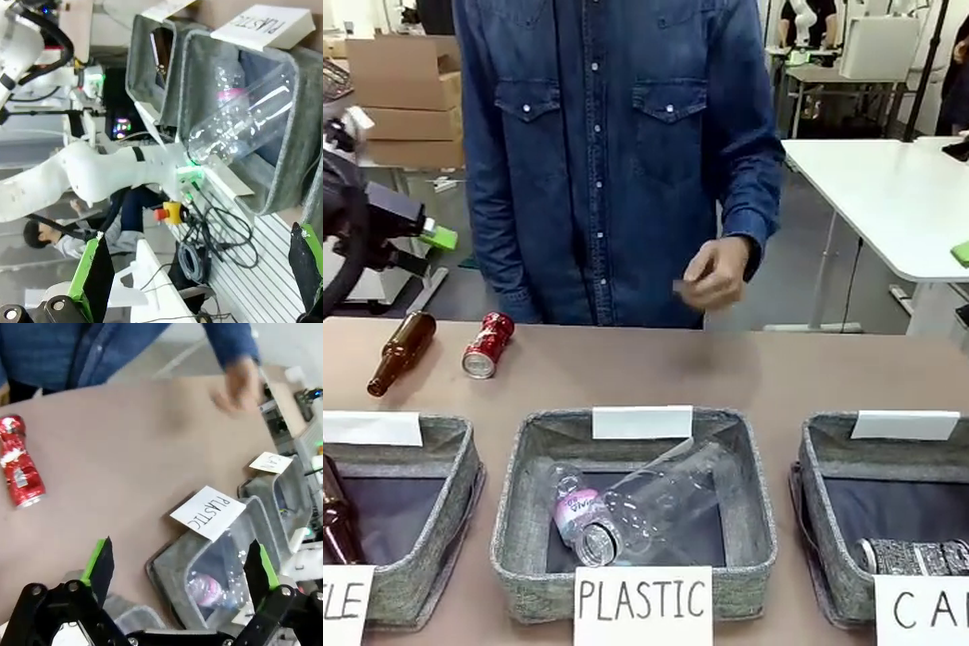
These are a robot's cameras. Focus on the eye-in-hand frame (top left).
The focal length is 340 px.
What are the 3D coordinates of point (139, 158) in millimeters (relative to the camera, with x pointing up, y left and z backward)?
(7, 59, -893)

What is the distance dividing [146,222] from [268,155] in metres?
1.82

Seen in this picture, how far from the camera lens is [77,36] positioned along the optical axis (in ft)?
5.76

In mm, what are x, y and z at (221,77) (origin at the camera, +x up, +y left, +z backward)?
(146, -103, -562)

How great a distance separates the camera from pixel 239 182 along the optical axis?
0.51 metres

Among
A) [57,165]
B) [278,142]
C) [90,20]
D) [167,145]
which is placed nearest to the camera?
[278,142]

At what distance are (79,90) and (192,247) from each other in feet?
4.21

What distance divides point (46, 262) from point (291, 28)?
3.25 meters

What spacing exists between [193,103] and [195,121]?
0.125 ft

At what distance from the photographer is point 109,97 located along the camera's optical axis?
1974mm

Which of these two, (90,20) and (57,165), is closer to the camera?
(57,165)

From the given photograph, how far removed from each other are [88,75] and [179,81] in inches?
45.94

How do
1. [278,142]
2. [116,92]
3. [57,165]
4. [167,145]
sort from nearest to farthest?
[278,142] → [57,165] → [167,145] → [116,92]

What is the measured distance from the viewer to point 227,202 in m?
0.85

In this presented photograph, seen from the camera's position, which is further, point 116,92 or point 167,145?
point 116,92

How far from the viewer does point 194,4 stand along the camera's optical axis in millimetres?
675

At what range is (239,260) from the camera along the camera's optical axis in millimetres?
833

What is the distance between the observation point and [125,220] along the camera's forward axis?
2.27 meters

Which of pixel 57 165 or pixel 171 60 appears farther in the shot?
pixel 57 165

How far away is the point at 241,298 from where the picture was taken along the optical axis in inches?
32.72

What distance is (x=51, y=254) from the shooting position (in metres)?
3.21

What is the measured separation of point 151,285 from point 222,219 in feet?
1.29

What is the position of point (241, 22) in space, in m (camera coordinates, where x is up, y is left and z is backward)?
(0.204, -0.114, -0.454)
